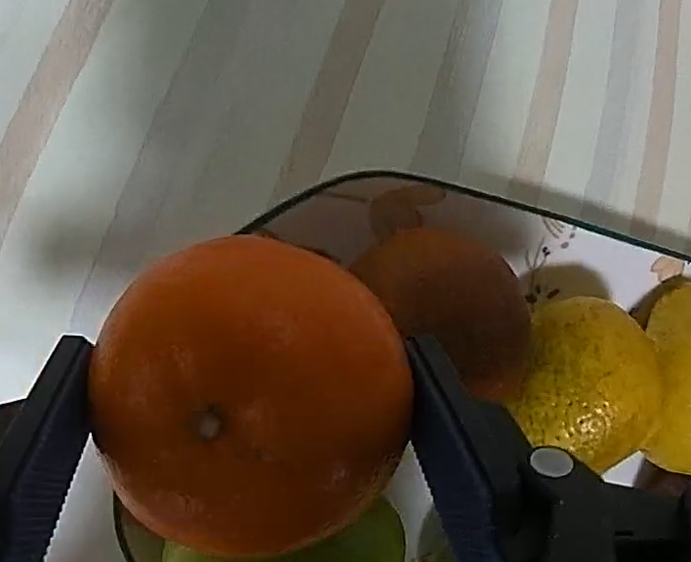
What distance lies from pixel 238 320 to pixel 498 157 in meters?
0.143

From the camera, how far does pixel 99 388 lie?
9.1 centimetres

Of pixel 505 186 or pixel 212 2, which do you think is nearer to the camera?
pixel 212 2

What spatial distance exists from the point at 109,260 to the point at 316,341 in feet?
0.317

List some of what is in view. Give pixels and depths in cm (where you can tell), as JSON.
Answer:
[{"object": "striped mat", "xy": [45, 14], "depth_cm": 15.4}, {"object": "glass plate", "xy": [435, 199]}, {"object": "dark orange fruit", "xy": [445, 297], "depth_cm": 13.5}]

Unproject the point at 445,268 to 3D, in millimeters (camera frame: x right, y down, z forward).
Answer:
(23, -2, 137)

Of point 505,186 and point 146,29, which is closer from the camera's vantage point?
point 146,29

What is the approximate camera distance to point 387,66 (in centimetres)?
19.1

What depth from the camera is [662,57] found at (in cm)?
23.6

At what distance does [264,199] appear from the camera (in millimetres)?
179

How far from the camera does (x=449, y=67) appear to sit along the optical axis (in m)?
0.199

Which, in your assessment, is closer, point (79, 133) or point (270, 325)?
point (270, 325)

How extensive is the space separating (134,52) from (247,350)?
119 mm

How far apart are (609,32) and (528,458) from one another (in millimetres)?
213

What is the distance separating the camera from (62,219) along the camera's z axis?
159mm

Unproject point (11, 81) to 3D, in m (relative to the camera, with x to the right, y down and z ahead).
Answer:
(-0.100, -0.058, 0.152)

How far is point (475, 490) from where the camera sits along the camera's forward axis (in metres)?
0.077

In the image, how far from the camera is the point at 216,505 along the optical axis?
9.1cm
